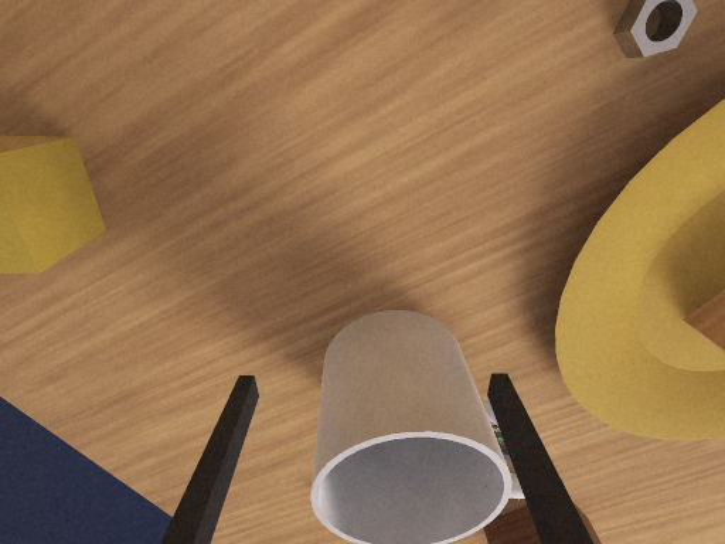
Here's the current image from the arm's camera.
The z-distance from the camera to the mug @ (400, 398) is 0.141 m.
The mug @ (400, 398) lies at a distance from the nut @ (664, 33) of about 0.166 m.
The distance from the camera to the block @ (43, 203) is 0.133 m.
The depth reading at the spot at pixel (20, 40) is 0.132 m.
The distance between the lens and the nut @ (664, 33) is 0.132 m.
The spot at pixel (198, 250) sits 0.174 m from the camera.
